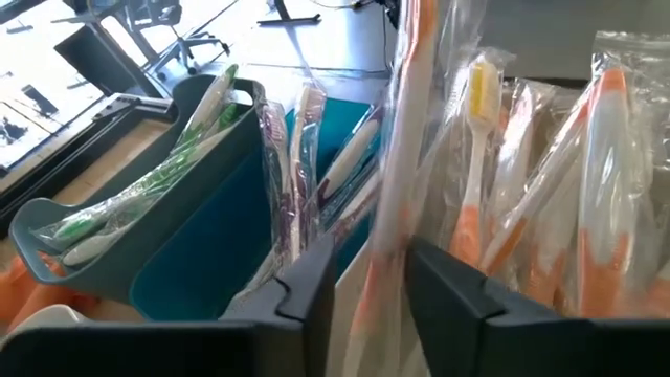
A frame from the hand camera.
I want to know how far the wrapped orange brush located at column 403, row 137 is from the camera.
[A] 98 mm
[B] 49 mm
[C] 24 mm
A

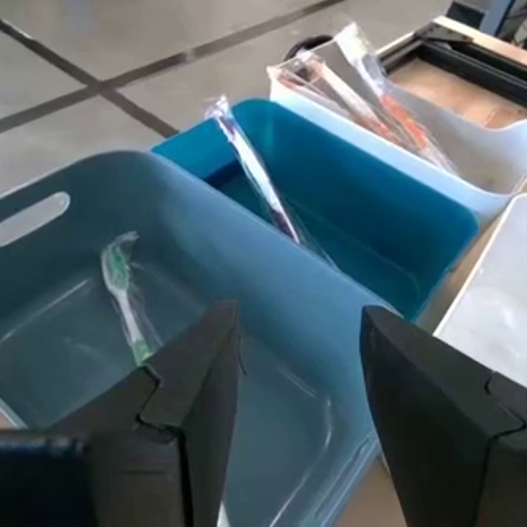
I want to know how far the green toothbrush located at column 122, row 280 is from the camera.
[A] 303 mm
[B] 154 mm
A

